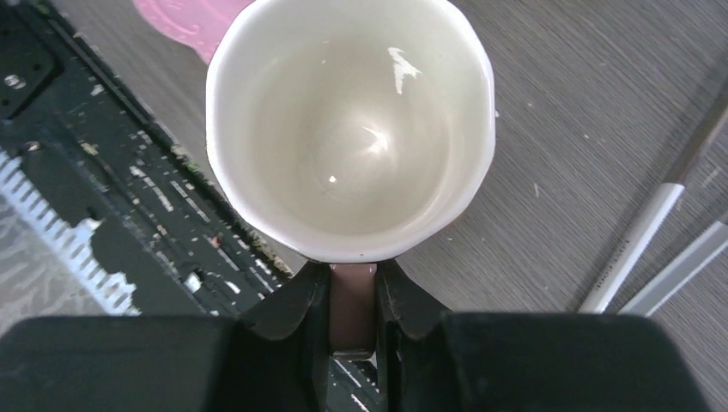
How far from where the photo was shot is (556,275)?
0.264m

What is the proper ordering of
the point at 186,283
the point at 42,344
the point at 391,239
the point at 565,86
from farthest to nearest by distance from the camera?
the point at 186,283 → the point at 565,86 → the point at 391,239 → the point at 42,344

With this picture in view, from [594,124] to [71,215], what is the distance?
0.412 m

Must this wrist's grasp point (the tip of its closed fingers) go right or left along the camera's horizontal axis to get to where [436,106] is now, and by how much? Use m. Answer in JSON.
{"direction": "right", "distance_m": 0.027}

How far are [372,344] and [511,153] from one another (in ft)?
0.665

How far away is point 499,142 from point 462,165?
0.591ft

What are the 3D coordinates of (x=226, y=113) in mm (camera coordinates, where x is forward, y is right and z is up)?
(105, -38, 28)

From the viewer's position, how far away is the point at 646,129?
257 millimetres

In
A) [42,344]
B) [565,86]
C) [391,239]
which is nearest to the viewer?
[42,344]

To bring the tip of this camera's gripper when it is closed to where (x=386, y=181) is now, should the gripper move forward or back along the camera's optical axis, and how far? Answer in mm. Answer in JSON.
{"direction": "back", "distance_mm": 23}

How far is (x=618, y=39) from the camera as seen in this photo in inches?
10.08

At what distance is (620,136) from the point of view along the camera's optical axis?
25.8cm

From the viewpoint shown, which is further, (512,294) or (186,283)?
(186,283)

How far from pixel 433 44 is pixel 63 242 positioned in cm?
34.2

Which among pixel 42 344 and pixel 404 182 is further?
pixel 404 182

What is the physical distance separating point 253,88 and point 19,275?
1.110ft

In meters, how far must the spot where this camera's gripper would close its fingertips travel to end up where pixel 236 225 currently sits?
0.172

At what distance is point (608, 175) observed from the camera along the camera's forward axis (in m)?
0.259

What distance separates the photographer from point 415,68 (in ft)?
0.379

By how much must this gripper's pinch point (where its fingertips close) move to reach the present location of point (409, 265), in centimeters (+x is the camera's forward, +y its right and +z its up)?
(12.7, 4.1, -2.3)

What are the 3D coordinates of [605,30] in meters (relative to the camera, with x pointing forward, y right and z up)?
(0.257, 0.172, 0.126)

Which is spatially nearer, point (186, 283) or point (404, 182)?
point (404, 182)

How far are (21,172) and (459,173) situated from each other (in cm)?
37.5

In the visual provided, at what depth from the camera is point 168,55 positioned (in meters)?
0.295

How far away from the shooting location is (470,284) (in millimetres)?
272

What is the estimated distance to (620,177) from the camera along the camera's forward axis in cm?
25.8

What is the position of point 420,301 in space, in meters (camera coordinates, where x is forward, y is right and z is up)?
(0.089, 0.015, -0.022)
